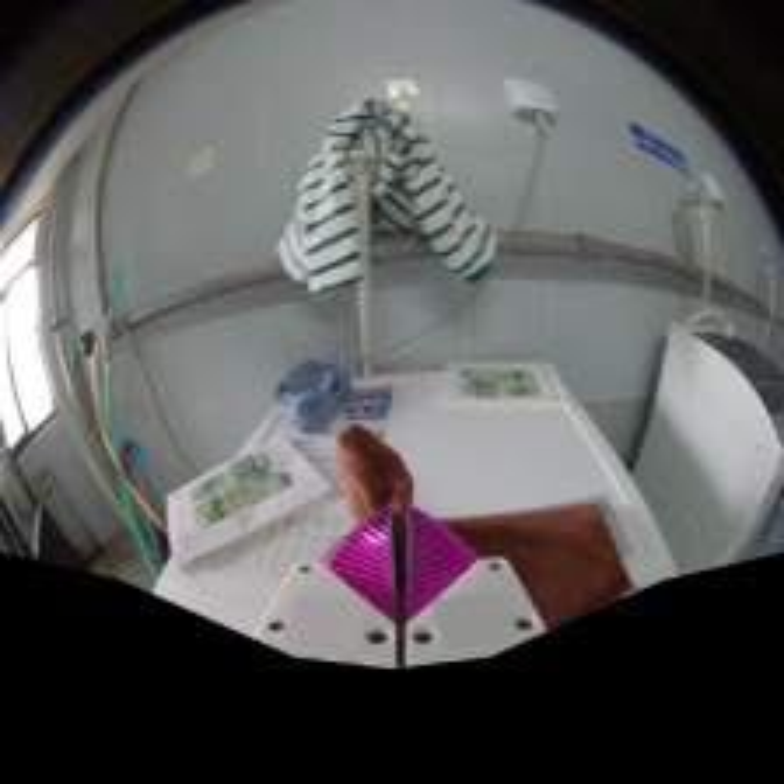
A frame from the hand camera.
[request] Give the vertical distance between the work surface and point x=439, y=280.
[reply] 19.2 cm
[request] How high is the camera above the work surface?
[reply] 27.5 cm
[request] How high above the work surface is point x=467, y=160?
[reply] 45.5 cm
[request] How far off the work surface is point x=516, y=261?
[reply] 22.6 cm
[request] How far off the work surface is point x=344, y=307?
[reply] 15.4 cm
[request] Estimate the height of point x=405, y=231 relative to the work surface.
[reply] 30.1 cm
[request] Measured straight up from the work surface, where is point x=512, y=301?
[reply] 13.8 cm
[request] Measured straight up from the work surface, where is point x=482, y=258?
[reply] 24.3 cm
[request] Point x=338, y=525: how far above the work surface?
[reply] 0.0 cm
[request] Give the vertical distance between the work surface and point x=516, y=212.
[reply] 33.5 cm
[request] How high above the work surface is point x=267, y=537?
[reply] 0.0 cm
